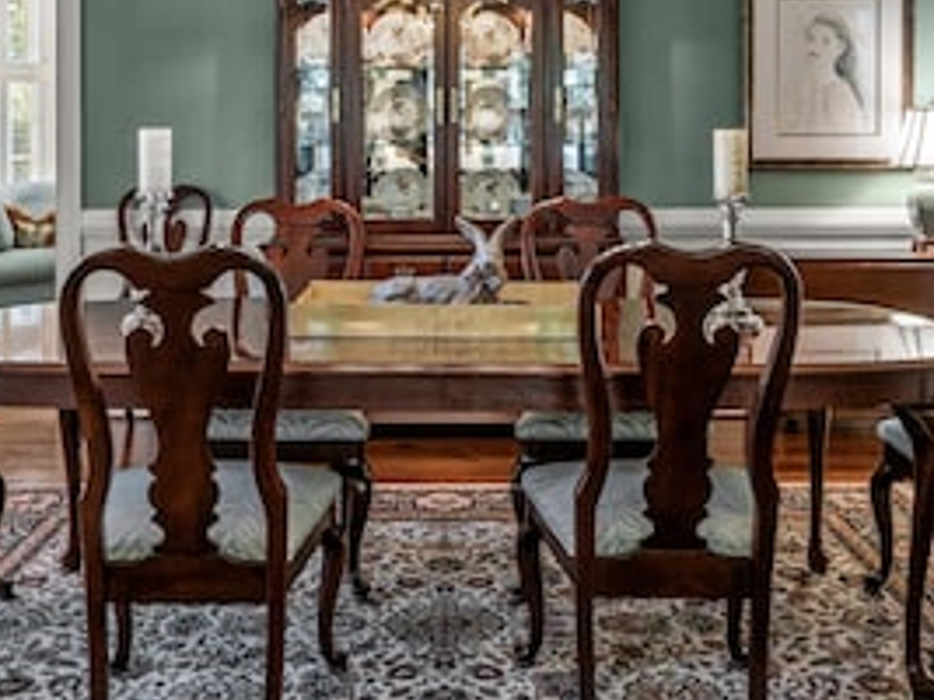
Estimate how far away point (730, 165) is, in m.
3.20
